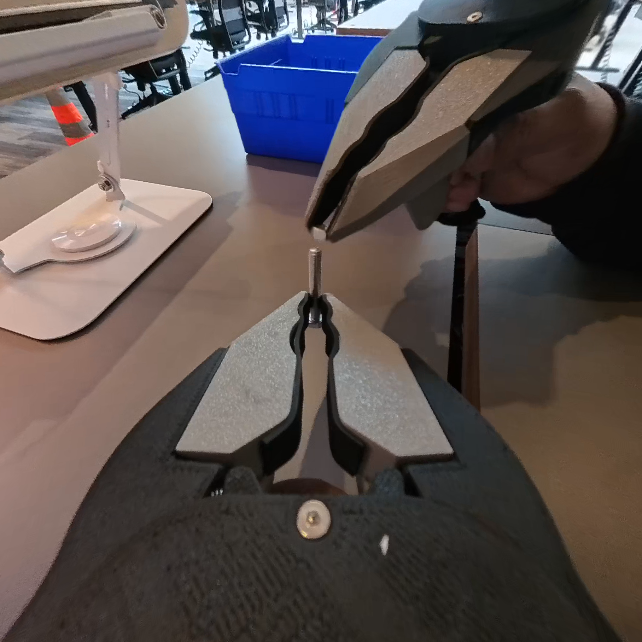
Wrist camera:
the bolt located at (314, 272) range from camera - 13.3 centimeters.
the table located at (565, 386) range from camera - 19.2 centimeters.
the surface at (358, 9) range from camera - 268.2 centimeters.
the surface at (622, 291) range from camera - 24.5 centimeters.
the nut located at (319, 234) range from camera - 12.7 centimeters.
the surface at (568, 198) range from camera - 18.8 centimeters.
